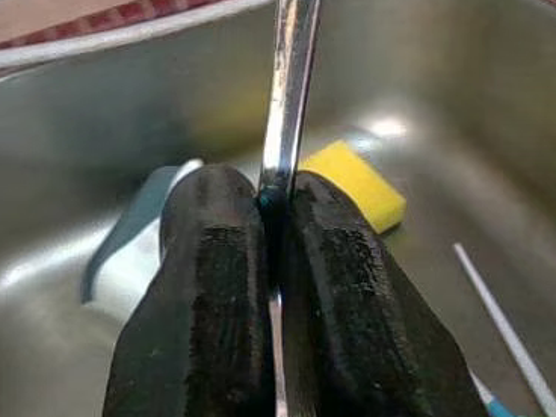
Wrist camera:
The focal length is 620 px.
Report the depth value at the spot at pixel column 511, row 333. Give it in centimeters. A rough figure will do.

35 cm

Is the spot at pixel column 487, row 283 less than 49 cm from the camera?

Yes

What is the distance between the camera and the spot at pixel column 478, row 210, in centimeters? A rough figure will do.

40 cm

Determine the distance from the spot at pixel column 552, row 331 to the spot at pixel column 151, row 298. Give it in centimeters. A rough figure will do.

33 cm

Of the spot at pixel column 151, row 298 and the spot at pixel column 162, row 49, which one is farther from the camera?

The spot at pixel column 162, row 49

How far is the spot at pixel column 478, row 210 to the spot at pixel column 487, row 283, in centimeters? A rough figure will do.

5 cm

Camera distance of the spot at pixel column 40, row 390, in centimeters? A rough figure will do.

35 cm

